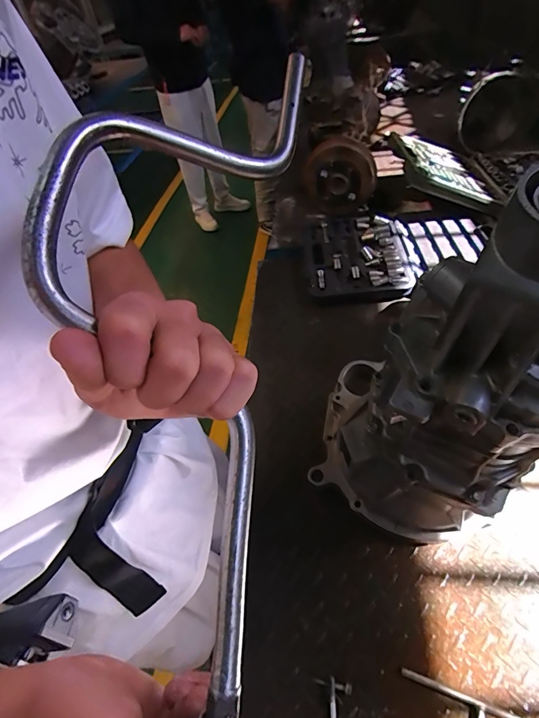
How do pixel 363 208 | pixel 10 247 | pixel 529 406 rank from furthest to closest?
pixel 363 208
pixel 529 406
pixel 10 247

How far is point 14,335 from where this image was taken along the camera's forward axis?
0.783 ft

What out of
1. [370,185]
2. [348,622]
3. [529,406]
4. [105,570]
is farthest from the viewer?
[370,185]

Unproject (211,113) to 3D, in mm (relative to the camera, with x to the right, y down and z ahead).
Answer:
(-354, -1537, 2512)

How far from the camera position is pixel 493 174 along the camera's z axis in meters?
1.39

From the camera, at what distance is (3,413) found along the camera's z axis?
0.24m

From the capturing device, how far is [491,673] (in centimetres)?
48.7

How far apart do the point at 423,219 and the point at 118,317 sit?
127.1 cm

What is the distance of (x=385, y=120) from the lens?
2.12 metres

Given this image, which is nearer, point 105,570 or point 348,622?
point 105,570

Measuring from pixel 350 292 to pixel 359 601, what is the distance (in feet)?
2.37

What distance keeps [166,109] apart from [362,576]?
2622 millimetres

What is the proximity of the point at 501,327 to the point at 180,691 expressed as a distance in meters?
0.31

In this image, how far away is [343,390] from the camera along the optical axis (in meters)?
0.69

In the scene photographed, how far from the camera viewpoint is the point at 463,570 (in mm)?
574

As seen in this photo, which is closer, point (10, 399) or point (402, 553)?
point (10, 399)

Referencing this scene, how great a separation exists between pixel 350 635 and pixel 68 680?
480 mm

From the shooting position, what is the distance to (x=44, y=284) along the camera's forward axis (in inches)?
6.43

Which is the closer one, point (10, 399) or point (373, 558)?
point (10, 399)

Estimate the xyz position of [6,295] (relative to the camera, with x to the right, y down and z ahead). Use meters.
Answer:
(-0.151, -0.036, 0.233)

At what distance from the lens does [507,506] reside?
24.50 inches

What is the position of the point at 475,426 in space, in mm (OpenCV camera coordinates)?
(174, 57, 313)
